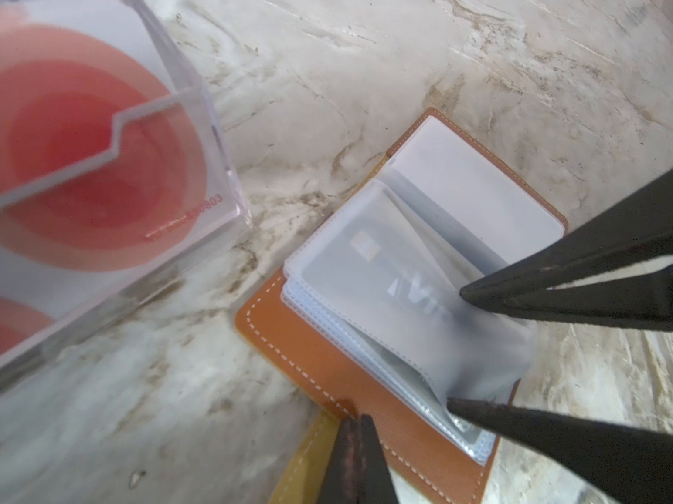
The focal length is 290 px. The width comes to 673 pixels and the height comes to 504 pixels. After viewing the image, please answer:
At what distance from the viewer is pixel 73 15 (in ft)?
0.247

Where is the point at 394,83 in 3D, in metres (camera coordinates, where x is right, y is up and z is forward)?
(0.035, 0.094, 0.180)

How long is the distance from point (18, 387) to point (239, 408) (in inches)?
2.30

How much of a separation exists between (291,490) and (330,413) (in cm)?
2.3

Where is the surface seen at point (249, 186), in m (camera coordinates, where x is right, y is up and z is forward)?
(-0.036, 0.025, 0.128)

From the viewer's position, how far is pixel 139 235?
92 millimetres

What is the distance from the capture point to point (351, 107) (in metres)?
0.162

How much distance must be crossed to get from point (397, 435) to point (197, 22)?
0.198 m

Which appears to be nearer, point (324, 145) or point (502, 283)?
point (502, 283)

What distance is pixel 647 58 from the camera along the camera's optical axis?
1.021 ft

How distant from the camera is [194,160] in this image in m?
0.097

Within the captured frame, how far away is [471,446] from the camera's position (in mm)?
101

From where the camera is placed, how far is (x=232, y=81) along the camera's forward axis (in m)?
0.149

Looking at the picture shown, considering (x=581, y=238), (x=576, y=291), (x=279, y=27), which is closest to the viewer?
(x=581, y=238)

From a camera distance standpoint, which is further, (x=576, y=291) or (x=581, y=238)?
(x=576, y=291)

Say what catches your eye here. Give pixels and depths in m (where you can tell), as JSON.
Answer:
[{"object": "tan card holder", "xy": [304, 351], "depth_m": 0.102}, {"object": "clear plastic case", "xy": [195, 143]}]

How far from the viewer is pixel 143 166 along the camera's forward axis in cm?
8.8

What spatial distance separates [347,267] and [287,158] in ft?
0.191
